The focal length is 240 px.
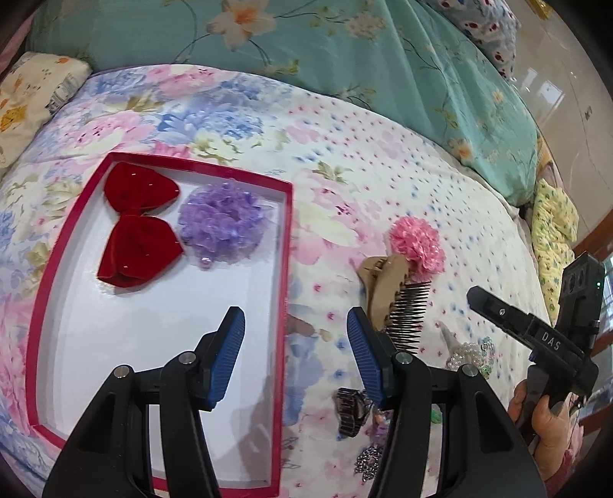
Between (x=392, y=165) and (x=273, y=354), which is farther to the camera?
(x=392, y=165)

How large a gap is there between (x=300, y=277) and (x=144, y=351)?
15.5 cm

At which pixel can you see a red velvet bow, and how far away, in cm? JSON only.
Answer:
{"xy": [140, 226], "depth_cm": 17.2}

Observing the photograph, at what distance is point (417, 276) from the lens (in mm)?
269

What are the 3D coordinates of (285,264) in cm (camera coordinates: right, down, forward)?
(-0.8, 1.1, 19.4)

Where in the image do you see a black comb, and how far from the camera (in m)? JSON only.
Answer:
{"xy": [408, 318], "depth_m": 0.228}

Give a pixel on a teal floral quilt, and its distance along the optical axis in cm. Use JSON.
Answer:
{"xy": [345, 50], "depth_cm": 28.3}

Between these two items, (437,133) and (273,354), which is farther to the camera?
(437,133)

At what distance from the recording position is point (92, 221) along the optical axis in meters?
0.171

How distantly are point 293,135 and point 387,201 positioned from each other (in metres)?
0.175

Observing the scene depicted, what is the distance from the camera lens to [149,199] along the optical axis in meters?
0.191

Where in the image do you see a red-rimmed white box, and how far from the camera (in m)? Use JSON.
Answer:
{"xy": [285, 245], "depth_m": 0.206}

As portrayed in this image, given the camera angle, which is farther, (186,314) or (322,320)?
(322,320)

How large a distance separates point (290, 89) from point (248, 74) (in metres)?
0.075

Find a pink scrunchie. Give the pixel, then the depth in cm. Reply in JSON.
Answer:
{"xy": [417, 241], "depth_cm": 26.4}

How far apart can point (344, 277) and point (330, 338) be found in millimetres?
65

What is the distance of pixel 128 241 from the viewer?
0.529 feet

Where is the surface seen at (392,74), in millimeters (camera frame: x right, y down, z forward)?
(181, -327, 320)

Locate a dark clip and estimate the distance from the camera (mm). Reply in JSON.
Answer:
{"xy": [351, 412], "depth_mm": 166}

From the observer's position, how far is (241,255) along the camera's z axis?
213 mm

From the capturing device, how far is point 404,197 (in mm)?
354

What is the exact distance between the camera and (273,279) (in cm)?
21.2

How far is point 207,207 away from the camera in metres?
0.192
